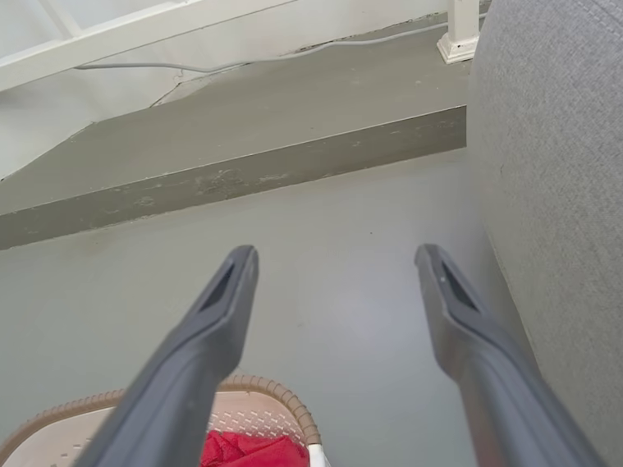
* **depth of the basket at pixel (x=281, y=394):** 282 mm
* **the spot at pixel (x=192, y=5) range from camera:** 561 mm
* **distance between the basket at pixel (x=281, y=394) and the spot at pixel (x=169, y=162):** 479 mm
